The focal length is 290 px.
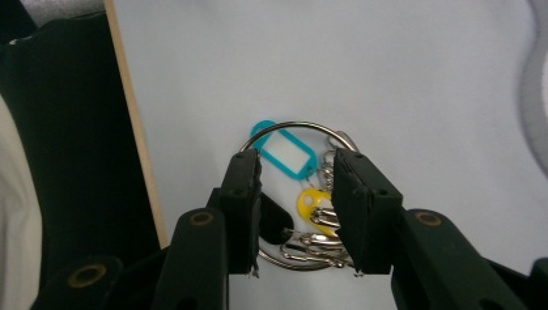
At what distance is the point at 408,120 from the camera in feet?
0.62

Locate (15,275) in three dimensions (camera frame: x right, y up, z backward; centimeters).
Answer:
(-21.7, -10.1, -23.6)

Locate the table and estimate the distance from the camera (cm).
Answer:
(389, 77), 19.6 cm

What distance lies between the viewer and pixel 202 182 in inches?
7.18

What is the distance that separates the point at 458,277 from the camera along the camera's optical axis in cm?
5.1

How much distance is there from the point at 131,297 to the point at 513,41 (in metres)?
0.27

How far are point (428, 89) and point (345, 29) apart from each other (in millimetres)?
71

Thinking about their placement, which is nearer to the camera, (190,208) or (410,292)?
(410,292)

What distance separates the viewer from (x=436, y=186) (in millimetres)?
179

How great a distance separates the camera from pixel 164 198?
0.18 metres

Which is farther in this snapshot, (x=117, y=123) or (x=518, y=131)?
(x=117, y=123)

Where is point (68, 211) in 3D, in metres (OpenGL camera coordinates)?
(-0.181, -0.050, -0.248)

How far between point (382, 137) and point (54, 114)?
0.29 m

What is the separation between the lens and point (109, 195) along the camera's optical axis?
0.832 feet

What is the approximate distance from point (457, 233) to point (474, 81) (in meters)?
0.18

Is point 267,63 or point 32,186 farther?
point 32,186

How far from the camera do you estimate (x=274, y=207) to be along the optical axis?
173 millimetres

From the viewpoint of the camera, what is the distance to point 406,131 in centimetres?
18.8
